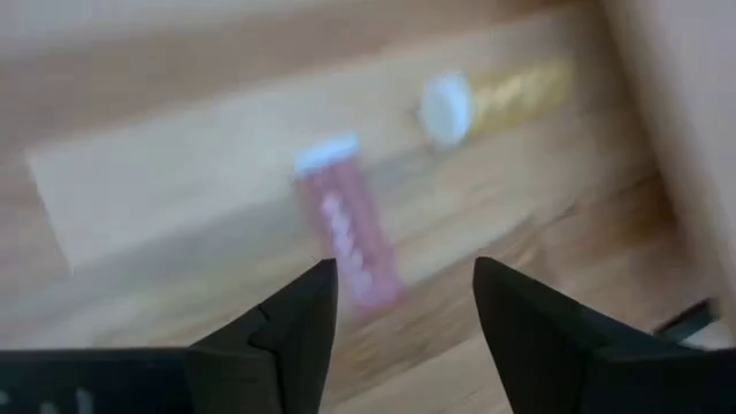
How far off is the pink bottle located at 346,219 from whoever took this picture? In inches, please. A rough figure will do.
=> 6 in.
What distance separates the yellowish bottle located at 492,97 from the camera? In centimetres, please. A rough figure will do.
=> 17 cm.
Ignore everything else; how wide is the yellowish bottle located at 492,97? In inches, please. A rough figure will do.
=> 1 in.
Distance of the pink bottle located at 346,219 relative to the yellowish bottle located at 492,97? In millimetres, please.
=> 90 mm.
